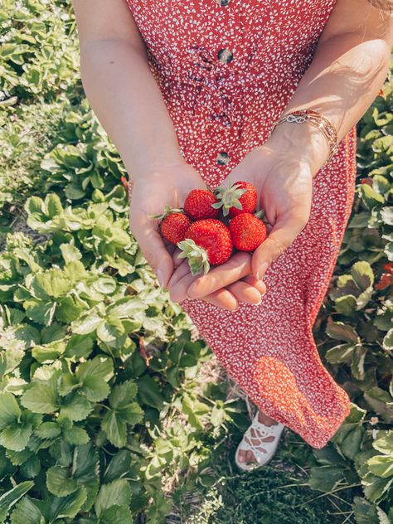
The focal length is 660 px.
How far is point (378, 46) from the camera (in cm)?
66.6
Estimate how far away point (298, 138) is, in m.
0.662
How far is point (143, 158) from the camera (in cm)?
67.6
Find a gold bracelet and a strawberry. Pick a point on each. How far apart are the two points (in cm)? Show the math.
Gold bracelet: pixel (316, 123), depth ≈ 65.8 cm
Strawberry: pixel (206, 245), depth ≈ 62.2 cm
Offset across the image ≈ 16.4 cm
Depth offset = 65.8 - 62.2 = 3.6 cm
Total distance = √(offset across the image² + depth offset²) = √(16.4² + 3.6²) = 16.8 cm
